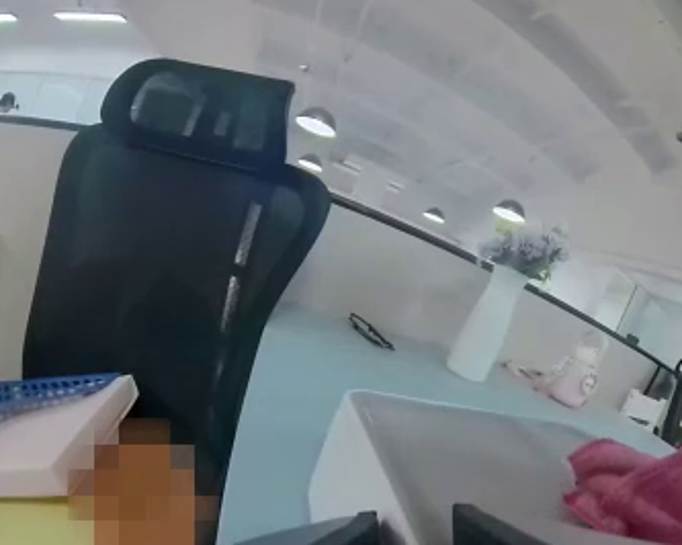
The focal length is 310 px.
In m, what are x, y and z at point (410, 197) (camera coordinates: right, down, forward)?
(1.221, -1.389, 5.639)

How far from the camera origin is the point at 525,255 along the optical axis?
1.629 feet

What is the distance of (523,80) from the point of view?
303.3cm

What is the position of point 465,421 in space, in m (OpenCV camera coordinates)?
(0.068, 0.081, 0.148)

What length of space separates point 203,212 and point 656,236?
4.520 metres

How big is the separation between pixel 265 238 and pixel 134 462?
387 millimetres

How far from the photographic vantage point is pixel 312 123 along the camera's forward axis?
363.8 centimetres

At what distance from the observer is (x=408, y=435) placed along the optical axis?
129 millimetres

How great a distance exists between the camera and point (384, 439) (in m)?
0.124

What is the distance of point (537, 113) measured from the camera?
3.333 metres

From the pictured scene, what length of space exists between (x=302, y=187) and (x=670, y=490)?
560 mm

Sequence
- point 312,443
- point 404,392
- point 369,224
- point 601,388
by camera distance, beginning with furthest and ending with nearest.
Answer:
point 601,388 > point 369,224 > point 404,392 > point 312,443

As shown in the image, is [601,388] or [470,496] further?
[601,388]

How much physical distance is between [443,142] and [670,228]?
3.363 m

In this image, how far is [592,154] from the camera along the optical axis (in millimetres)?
3307

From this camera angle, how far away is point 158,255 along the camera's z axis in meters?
0.510

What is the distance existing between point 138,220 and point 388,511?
1.917ft

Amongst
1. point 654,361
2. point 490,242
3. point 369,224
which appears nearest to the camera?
point 490,242

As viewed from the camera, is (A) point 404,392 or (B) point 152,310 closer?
(A) point 404,392

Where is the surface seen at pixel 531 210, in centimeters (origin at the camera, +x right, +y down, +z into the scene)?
(324.5, -125.0, 488.2)

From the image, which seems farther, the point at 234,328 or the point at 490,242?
the point at 490,242

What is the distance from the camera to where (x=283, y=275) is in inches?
20.46

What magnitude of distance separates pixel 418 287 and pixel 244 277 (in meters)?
0.396
